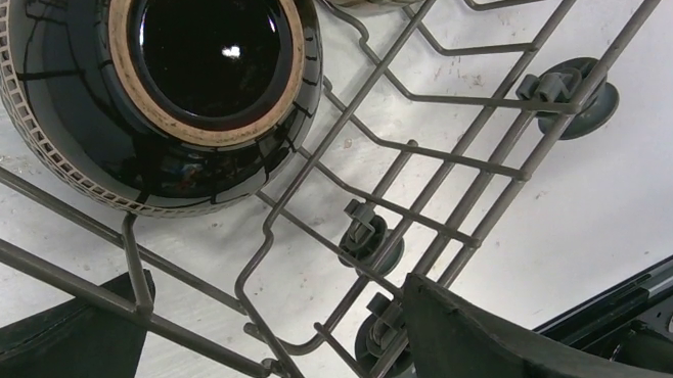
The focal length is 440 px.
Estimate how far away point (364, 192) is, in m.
0.225
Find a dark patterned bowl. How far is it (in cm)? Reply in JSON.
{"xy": [158, 71], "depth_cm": 11.0}
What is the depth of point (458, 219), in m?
0.162
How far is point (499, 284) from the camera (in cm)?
31.9
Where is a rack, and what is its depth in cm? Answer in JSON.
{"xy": [557, 96], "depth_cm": 15.9}
